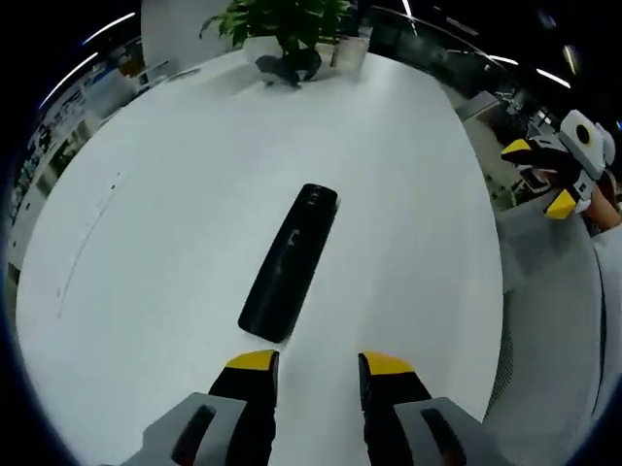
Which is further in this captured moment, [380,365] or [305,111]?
[305,111]

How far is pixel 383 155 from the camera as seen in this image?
0.278 metres

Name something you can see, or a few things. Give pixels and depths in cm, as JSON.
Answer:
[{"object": "white table", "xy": [146, 242], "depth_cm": 17.4}, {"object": "black remote control", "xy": [289, 263], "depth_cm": 17.4}]

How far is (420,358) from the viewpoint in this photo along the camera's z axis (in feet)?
0.543

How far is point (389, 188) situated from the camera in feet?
0.814

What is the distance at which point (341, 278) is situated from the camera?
0.626 feet

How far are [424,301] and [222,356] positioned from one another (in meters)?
0.202

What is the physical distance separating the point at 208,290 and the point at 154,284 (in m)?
0.069

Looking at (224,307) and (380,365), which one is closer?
(380,365)

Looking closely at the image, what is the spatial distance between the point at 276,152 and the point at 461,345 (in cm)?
33.1

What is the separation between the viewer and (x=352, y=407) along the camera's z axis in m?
0.141

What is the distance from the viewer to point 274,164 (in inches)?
9.44

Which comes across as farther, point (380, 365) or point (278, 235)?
point (278, 235)

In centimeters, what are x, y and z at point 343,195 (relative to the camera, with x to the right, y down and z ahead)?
(2.5, -6.3, 23.2)

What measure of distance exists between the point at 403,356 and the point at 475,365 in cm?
11.2

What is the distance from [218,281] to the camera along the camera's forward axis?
0.567ft

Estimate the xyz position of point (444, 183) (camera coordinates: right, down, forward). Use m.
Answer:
(0.198, -0.106, 0.276)

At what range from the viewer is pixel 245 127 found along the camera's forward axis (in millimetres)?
270
